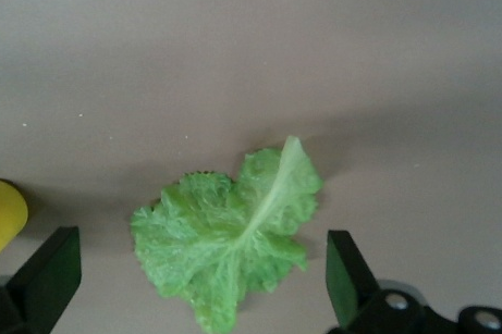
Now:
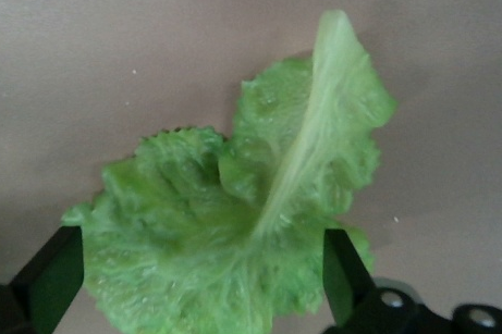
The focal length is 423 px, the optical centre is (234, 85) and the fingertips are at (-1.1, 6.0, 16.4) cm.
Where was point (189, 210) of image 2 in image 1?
[205, 219]
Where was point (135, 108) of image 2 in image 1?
[183, 156]
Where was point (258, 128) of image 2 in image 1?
[251, 181]
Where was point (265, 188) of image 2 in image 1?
[250, 214]
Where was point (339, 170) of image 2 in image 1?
[291, 210]
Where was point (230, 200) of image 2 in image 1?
[230, 217]
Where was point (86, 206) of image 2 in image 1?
[148, 208]
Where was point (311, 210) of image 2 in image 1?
[275, 230]
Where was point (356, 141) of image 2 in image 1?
[303, 197]
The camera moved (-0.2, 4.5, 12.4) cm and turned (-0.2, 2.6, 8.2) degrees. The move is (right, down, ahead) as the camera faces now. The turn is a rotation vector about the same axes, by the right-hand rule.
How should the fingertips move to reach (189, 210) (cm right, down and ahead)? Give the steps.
Same point in image 1: (205, 219)
Lens distortion: small
Corrected for the turn = (205, 219) rotated by (0.2, -2.6, -8.2) degrees = (205, 222)
Shift in x = 205 - 189 = 16 px
Pixels from centre = 205 - 234 = -29 px
Depth = (focal length × move right - pixels from centre × move ahead) / shift = (423 × (-0.2) - (-29) × 12.4) / 16 = (-84.6 - (-359.6)) / 16 = 275 / 16 = 17.2 cm
Right of the camera = (x - centre x) × depth / focal length = (189 - 234) × 17.2 / 423 = -1.8 cm
Down from the camera = (y - centre y) × depth / focal length = (210 - 85) × 17.2 / 423 = 5.1 cm
From the fingertips = (right, down, depth) - fingertips = (-1.8, 5.1, 17.2) - (-1.1, 6.0, 16.4) = (-0.7, -0.9, 0.8) cm
Between the fingers? maybe
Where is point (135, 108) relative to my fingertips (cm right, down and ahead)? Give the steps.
Same point in image 1: (183, 156)
Lens distortion: small
Corrected for the turn = (183, 156) rotated by (0.2, -2.6, -8.2) degrees = (174, 163)
Shift in y = 163 - 108 = 55 px
Pixels from centre = 163 - 85 = 78 px
Depth = (focal length × move down - pixels from centre × move ahead) / shift = (423 × 4.5 - 78 × 12.4) / 55 = (1903.5 - 967.2) / 55 = 936.3 / 55 = 17.0 cm
Right of the camera = (x - centre x) × depth / focal length = (135 - 234) × 17.0 / 423 = -4.0 cm
Down from the camera = (y - centre y) × depth / focal length = (108 - 85) × 17.0 / 423 = 0.9 cm
From the fingertips = (right, down, depth) - fingertips = (-4.0, 0.9, 17.0) - (-1.1, 6.0, 16.4) = (-2.9, -5.1, 0.6) cm
Between the fingers? no
